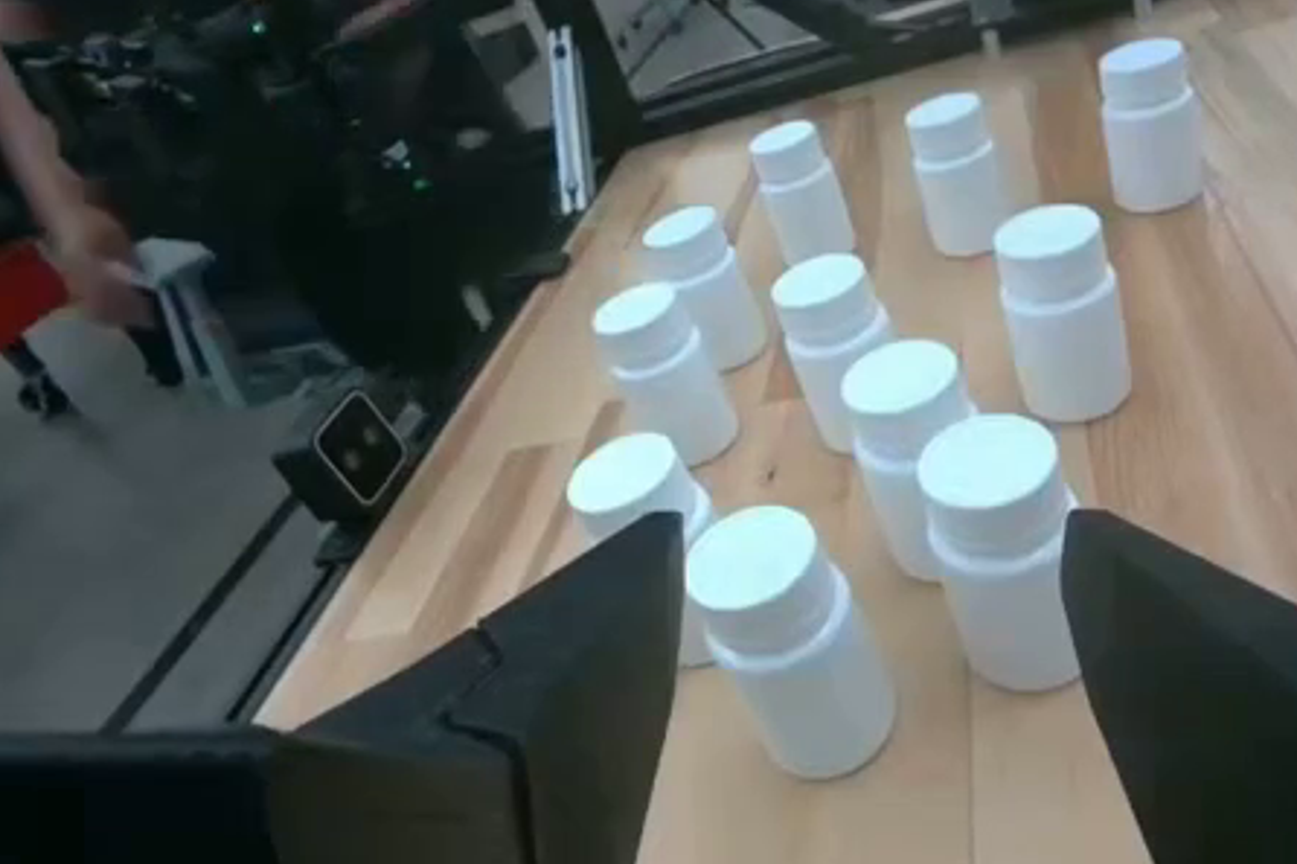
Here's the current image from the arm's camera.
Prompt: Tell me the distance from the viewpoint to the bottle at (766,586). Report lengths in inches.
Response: ~8.9 inches

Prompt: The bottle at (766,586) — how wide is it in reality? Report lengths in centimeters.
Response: ~3.6 centimeters

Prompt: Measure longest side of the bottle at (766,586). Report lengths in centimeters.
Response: ~7.7 centimeters

